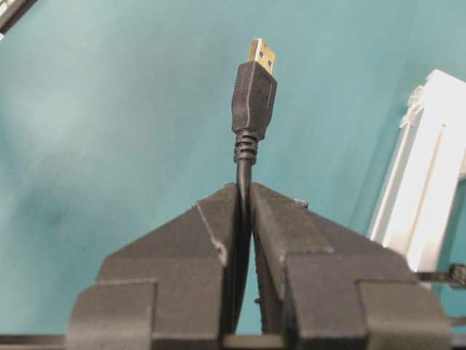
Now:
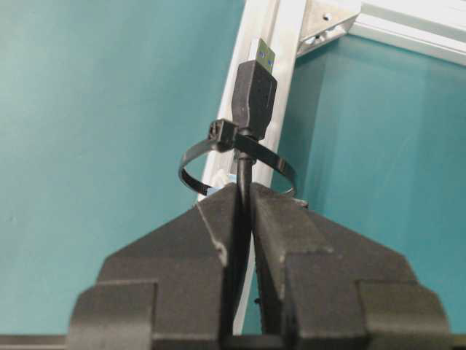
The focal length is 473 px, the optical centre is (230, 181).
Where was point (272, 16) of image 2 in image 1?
[436, 149]
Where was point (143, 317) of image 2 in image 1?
on the gripper
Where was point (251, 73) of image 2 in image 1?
moved
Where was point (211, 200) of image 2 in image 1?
on the gripper
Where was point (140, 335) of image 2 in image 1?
on the gripper
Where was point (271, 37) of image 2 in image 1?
[435, 169]
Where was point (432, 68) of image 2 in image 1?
out of view
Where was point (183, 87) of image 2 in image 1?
[342, 194]
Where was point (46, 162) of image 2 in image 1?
hidden
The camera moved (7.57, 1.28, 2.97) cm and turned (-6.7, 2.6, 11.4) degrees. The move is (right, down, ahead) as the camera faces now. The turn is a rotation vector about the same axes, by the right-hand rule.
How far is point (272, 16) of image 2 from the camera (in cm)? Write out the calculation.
In image 1: (436, 149)
Lens distortion: small
Corrected for the turn = (436, 149) rotated by (6.7, -2.6, -11.4) degrees = (399, 56)
Disparity in x = 399 - 272 = 127 px
Pixels from centre = 399 - 230 = 169 px
Depth = (focal length * move right - pixels from centre * move ahead) / disparity = (473 * 7.57 - 169 * 2.97) / 127 = (3580.61 - 501.93) / 127 = 3078.68 / 127 = 24.2 cm
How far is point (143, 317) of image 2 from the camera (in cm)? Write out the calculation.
In image 1: it moves with the camera, so can't triangulate
Estimated depth: about 7.8 cm
